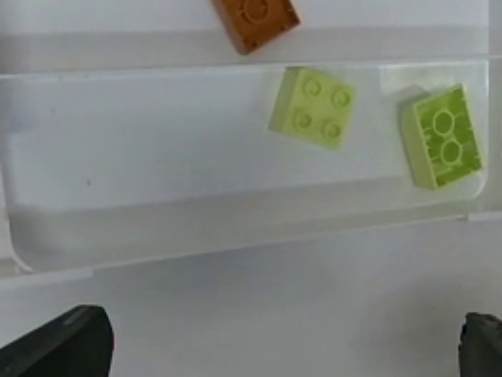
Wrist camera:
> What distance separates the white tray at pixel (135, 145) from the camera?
345 mm or so.
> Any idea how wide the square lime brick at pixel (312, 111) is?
36 mm or so.
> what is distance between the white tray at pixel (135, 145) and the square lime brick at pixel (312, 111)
roughly 85 mm
